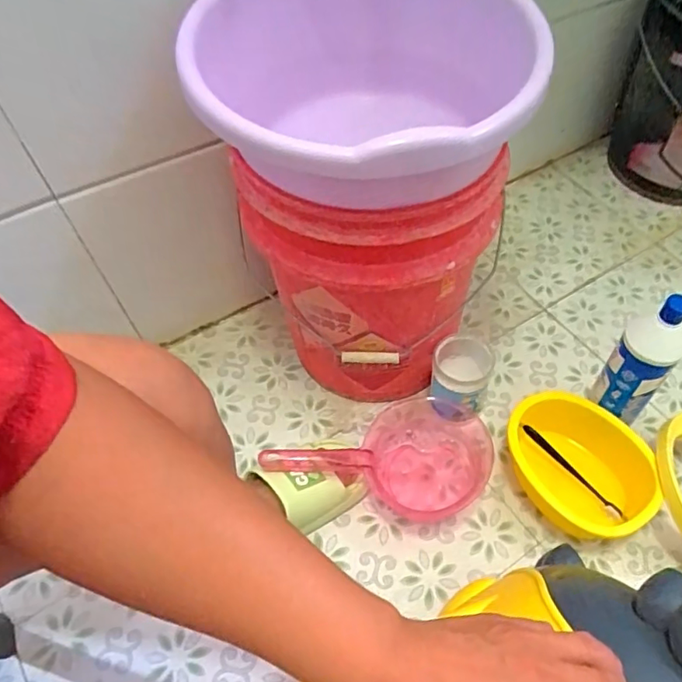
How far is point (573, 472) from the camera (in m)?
0.750
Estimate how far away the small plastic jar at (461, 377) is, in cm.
79.6
